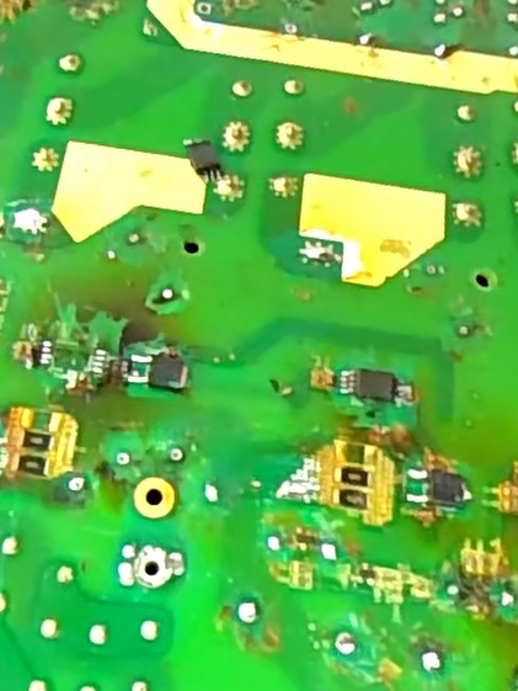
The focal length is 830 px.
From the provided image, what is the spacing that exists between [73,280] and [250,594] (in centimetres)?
7.1

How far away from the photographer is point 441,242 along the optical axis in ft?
0.61

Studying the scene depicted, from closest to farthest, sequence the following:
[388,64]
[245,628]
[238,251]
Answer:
[245,628] → [238,251] → [388,64]

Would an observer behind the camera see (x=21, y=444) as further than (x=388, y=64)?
No

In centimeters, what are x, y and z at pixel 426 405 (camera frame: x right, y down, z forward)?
(3.3, 1.2, 17.3)

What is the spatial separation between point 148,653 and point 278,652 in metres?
0.02

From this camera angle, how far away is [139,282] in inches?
6.84

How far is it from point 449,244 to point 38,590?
0.11 m

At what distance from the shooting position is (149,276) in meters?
0.17

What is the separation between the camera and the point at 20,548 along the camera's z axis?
0.500 ft

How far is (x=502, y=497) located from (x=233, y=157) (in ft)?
0.30

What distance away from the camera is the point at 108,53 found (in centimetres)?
19.4

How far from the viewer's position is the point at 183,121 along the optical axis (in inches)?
7.51

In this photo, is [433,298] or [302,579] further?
[433,298]

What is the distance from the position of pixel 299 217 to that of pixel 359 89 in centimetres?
3.9

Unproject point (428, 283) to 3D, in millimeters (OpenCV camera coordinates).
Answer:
(36, -13, 183)

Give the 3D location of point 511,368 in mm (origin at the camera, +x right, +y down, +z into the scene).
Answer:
(52, 5, 178)

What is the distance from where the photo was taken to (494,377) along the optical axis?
17.7cm

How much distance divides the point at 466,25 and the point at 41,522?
158mm

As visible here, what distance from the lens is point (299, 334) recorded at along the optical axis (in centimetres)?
17.4

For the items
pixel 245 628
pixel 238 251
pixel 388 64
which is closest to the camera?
pixel 245 628

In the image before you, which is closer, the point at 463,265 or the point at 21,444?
the point at 21,444

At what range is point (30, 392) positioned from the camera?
0.16 m
